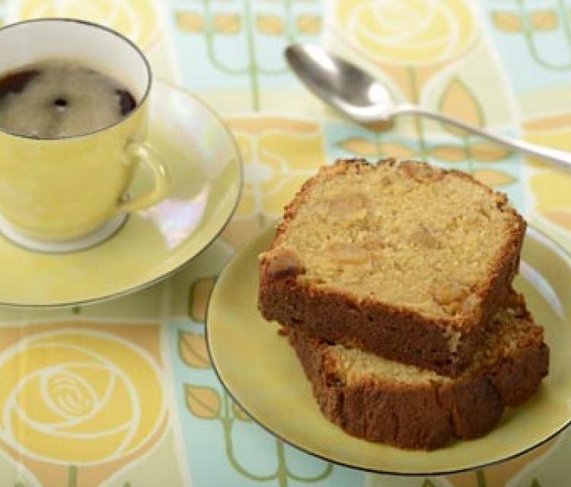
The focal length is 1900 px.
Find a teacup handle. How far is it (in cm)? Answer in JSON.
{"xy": [157, 174], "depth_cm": 78.9}
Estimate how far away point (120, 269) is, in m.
0.772
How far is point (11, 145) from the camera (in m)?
0.757
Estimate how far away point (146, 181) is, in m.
0.831
